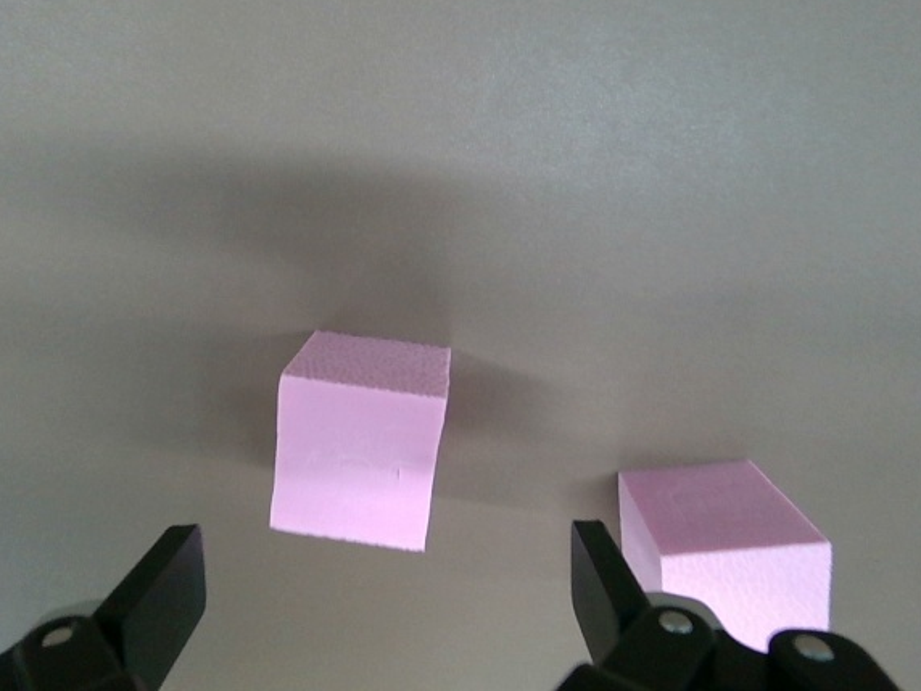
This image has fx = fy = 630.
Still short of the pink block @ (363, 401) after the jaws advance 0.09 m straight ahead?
no

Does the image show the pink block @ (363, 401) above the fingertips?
yes

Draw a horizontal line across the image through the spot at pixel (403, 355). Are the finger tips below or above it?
below

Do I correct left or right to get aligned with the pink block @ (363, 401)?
left

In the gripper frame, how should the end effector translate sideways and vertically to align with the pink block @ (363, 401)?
0.012 m left; 0.020 m up

